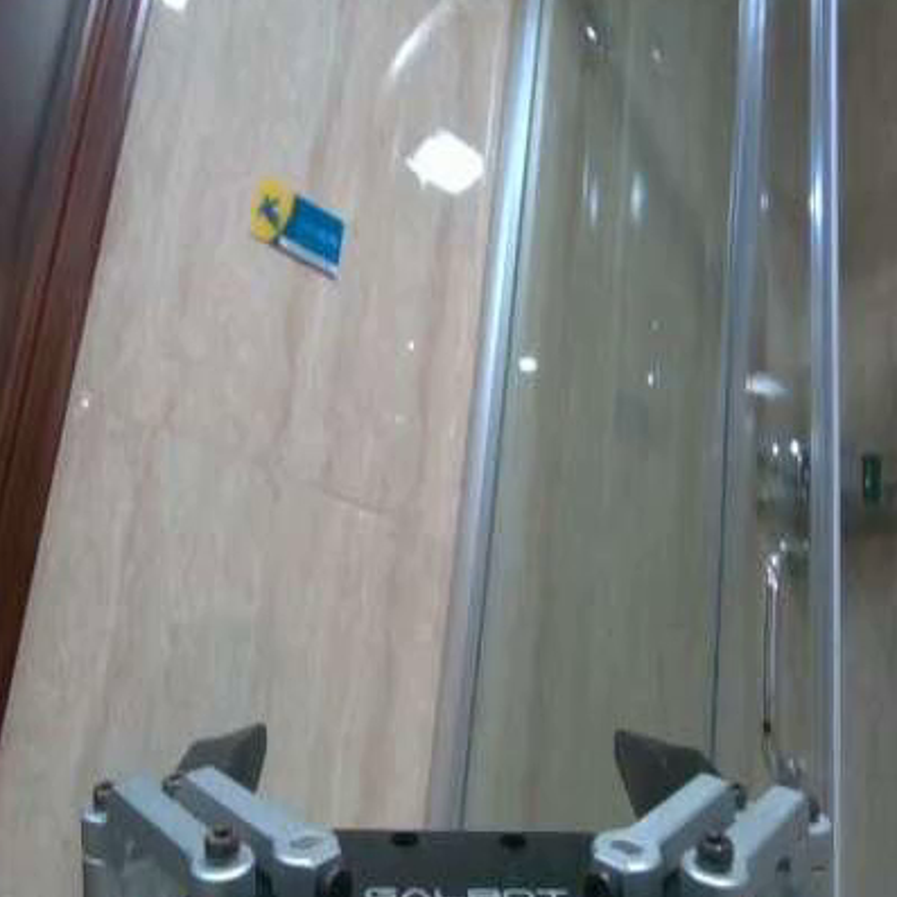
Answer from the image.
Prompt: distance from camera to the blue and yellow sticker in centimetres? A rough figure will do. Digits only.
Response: 93

